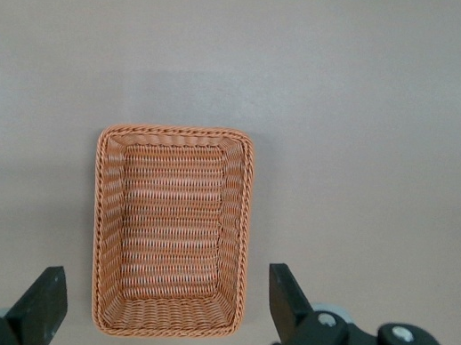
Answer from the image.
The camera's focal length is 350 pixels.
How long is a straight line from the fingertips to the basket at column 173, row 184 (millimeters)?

434

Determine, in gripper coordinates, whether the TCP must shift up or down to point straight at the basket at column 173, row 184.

down

